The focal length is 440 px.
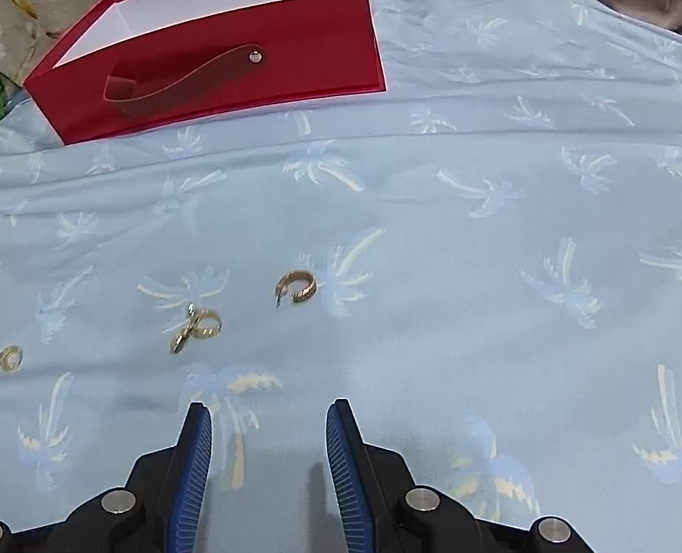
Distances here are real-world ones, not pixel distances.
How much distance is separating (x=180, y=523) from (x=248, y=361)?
109mm

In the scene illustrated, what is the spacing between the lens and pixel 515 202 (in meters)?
0.233

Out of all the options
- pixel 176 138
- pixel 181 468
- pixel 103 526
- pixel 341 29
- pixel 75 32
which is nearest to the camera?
pixel 103 526

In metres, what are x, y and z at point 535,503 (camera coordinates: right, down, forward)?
(0.068, 0.073, 0.126)

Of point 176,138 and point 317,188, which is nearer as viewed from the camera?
point 317,188

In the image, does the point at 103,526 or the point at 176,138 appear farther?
the point at 176,138

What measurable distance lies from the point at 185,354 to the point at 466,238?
0.474ft

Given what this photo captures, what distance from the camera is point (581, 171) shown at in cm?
24.9

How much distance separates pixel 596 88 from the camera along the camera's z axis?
337mm

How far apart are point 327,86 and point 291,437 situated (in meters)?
0.295

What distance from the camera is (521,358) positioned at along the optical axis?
0.166 m

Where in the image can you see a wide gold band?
[297, 286]

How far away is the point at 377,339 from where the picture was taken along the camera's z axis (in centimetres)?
18.1

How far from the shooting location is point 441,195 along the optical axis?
0.242 metres

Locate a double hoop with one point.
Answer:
(196, 328)

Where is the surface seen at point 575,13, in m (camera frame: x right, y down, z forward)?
(0.303, -0.325, 0.428)

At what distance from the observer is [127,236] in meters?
0.251

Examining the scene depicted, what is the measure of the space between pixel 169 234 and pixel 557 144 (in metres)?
0.257

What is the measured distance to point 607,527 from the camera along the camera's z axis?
11.5 cm
